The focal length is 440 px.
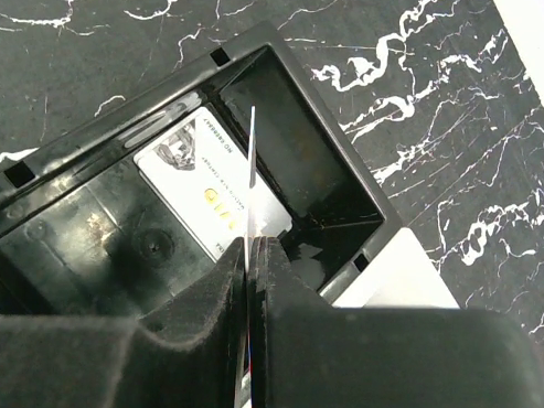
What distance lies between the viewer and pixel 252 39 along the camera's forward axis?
7.40 inches

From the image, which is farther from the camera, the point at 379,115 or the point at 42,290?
the point at 379,115

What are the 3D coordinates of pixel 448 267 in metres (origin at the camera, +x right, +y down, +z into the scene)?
(0.138, 0.050, 0.339)

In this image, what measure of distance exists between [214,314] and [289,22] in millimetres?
262

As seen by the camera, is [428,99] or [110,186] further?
[428,99]

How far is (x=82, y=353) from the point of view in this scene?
0.104 ft

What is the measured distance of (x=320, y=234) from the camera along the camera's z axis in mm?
249

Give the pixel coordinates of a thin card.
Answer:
(252,162)

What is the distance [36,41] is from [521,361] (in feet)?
0.83

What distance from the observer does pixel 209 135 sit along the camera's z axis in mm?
253

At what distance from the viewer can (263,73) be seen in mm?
206

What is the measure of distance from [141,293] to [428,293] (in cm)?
14.9

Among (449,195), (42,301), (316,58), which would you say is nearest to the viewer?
(42,301)

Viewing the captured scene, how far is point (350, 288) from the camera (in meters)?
0.20

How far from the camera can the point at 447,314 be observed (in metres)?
0.03

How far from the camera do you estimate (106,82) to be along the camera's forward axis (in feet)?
0.77

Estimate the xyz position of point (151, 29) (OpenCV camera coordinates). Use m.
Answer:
(-0.070, -0.102, 0.250)

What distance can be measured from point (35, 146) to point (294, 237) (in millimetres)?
151
